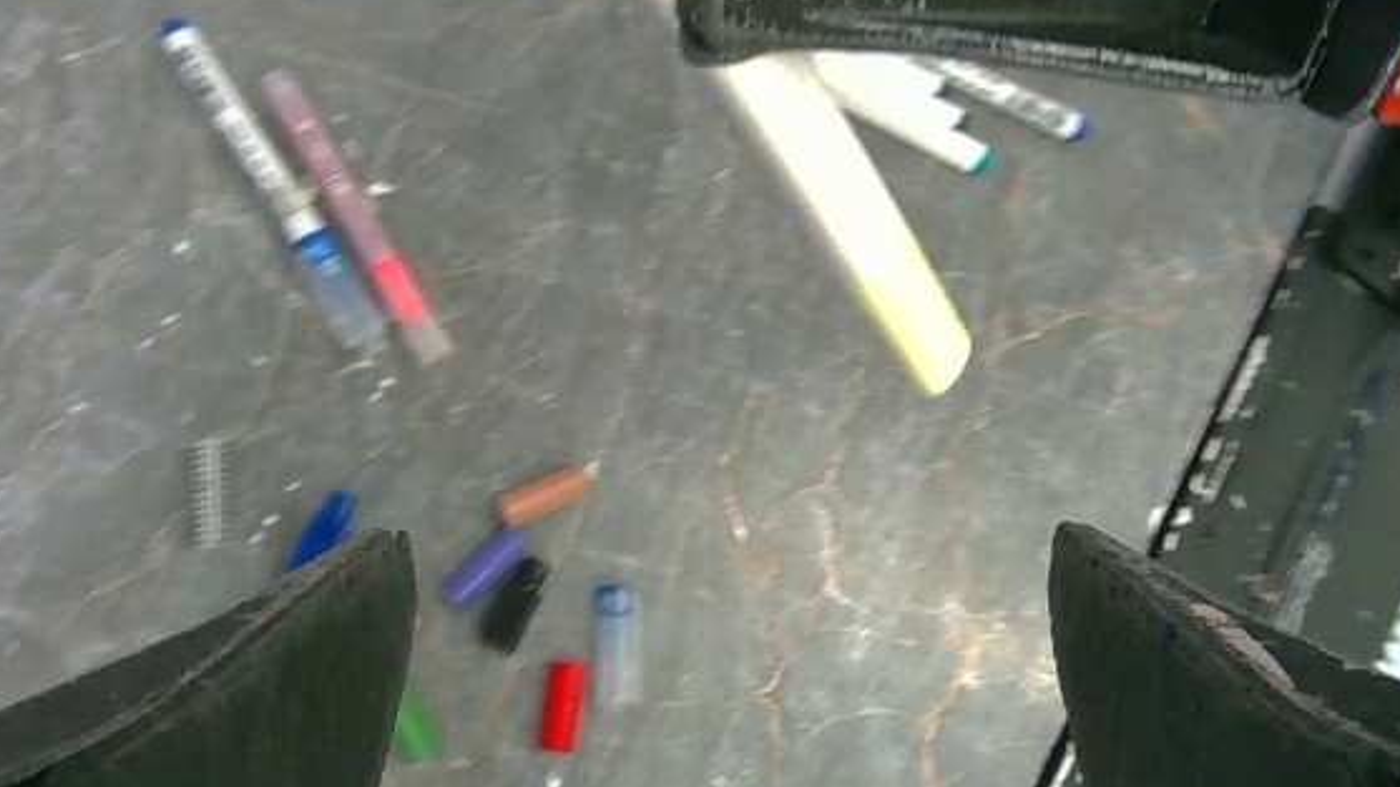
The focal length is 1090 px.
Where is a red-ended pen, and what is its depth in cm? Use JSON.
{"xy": [297, 114], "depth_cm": 38.5}
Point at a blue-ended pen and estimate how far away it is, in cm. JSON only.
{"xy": [350, 310], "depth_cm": 38.2}
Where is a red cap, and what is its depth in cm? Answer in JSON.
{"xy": [564, 675], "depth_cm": 37.5}
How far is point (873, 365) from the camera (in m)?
0.43
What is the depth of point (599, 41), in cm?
42.9
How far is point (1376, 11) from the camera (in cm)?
13.1
